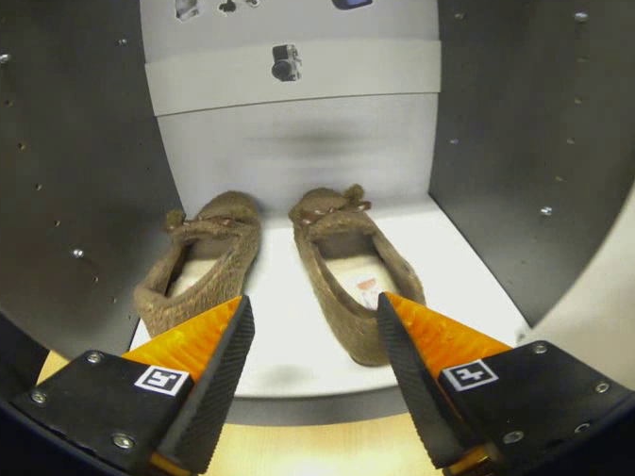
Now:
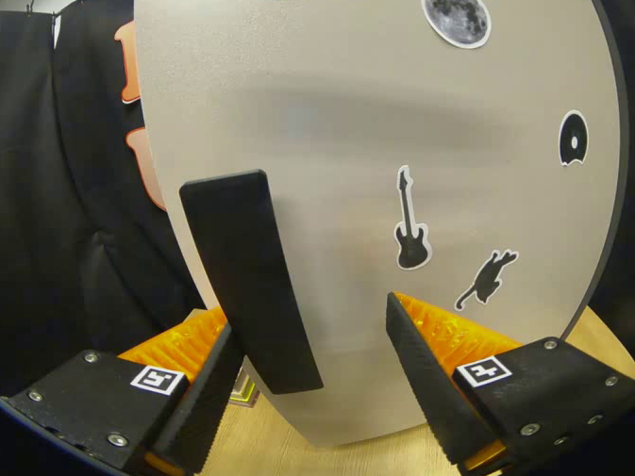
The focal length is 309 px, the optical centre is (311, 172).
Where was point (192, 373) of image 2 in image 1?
on the gripper
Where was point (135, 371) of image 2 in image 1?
on the gripper
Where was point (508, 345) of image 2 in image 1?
on the gripper
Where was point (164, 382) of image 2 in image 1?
on the gripper
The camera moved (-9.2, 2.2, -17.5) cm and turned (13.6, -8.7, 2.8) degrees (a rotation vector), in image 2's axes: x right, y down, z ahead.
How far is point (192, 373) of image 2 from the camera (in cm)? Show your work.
Match in image 1: it moves with the camera, so can't triangulate
Depth ≈ 7.5 cm
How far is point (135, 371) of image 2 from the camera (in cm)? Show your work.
Match in image 1: it moves with the camera, so can't triangulate
Depth ≈ 6.3 cm
